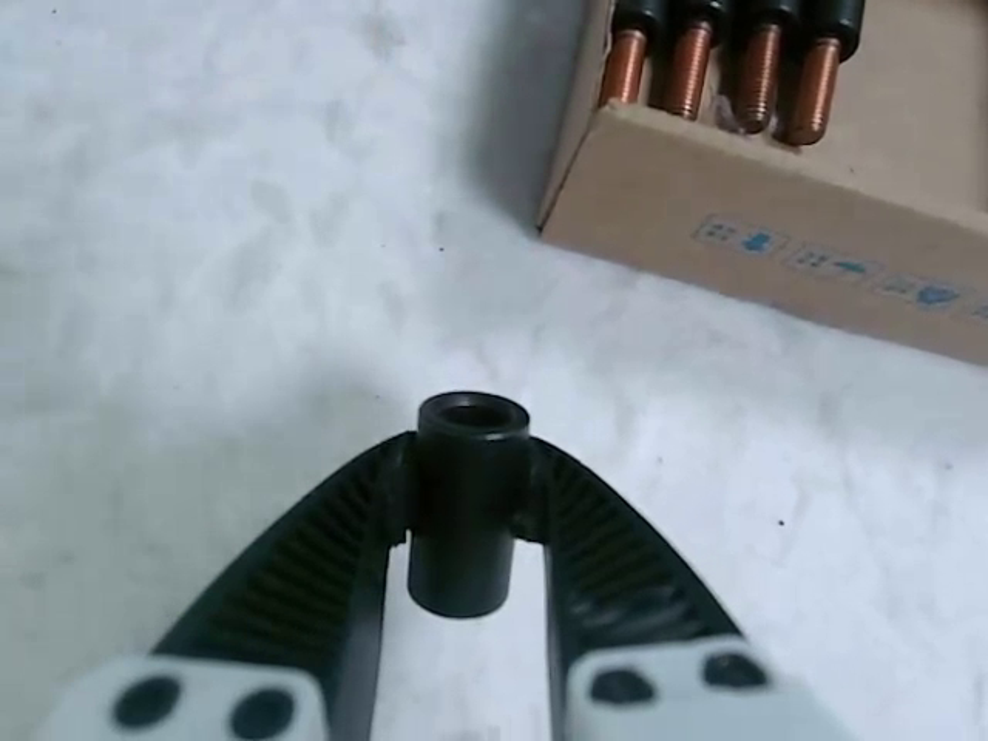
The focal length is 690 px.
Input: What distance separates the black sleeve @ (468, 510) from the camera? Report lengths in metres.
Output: 0.12
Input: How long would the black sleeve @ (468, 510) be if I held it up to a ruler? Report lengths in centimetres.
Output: 4
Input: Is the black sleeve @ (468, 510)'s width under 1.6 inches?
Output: yes
